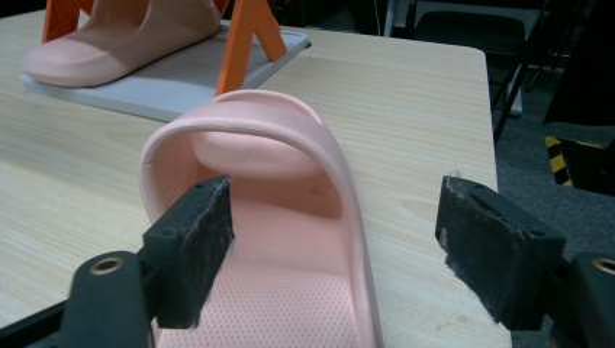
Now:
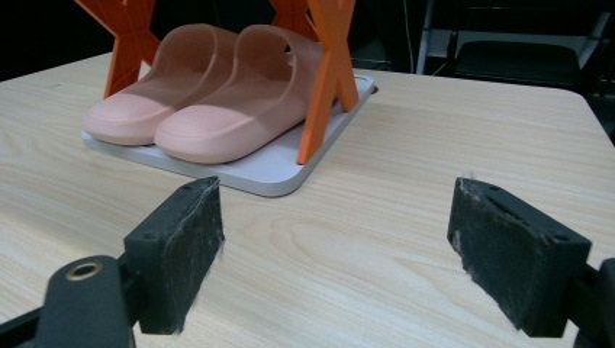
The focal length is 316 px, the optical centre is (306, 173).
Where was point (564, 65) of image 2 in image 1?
[511, 36]
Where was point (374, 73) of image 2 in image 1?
[316, 32]
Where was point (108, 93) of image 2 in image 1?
[45, 38]
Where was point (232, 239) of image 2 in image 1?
hidden
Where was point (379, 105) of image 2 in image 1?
[309, 57]
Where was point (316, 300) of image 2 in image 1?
hidden
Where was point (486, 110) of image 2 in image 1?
[399, 63]
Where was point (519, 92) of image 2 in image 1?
[434, 48]
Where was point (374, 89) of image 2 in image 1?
[308, 44]
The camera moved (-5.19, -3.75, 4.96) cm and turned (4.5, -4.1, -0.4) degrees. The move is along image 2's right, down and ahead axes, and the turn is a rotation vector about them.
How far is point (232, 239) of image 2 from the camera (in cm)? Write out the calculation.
Match in image 1: hidden, so can't triangulate
Estimated depth: about 20.1 cm
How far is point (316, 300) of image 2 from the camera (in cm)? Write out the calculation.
Match in image 1: hidden, so can't triangulate
Estimated depth: about 16.4 cm
